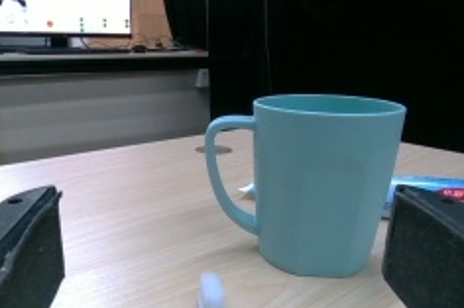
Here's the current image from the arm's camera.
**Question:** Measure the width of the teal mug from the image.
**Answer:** 10.6 cm

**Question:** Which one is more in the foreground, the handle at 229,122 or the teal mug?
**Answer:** The teal mug

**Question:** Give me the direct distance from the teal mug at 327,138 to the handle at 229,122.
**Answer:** 6.2 cm

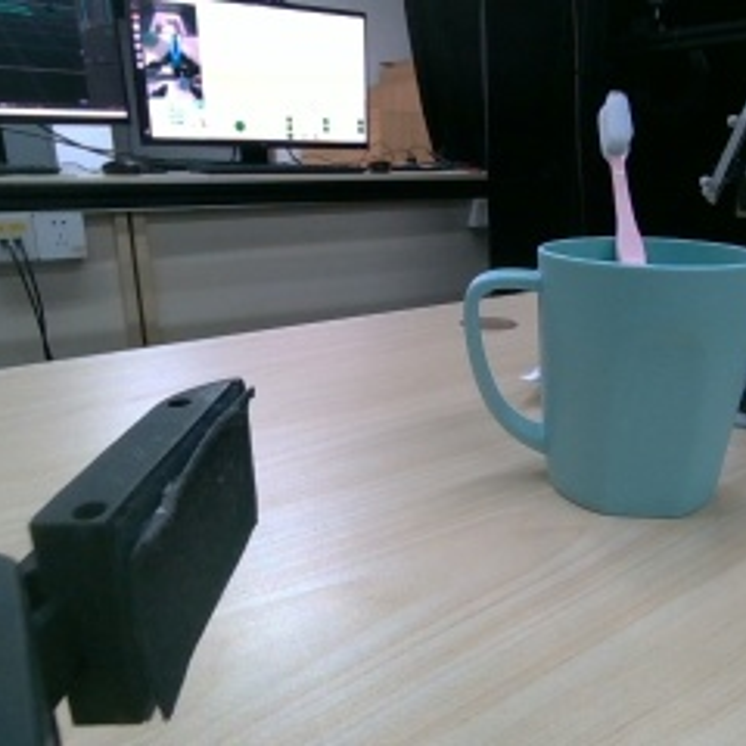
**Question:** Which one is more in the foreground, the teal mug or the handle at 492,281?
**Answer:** The teal mug

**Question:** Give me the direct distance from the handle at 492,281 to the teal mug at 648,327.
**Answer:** 6.7 cm

